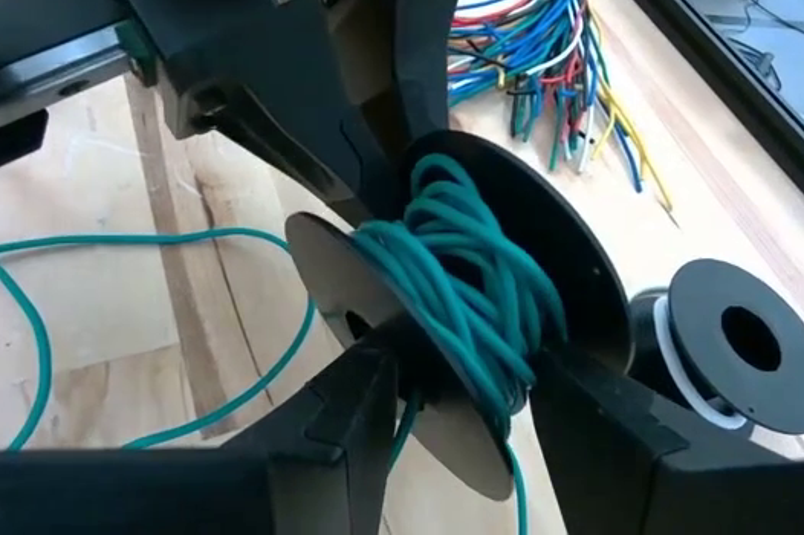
gripper to the spool near (746, 350) move?? left right up down fwd back
[A] right 11.2 cm / down 4.0 cm / forward 6.4 cm
[B] left 11.2 cm / up 4.0 cm / forward 6.4 cm
[C] right 11.2 cm / up 4.0 cm / forward 6.4 cm
[D] left 11.2 cm / down 4.0 cm / forward 6.4 cm
[A]
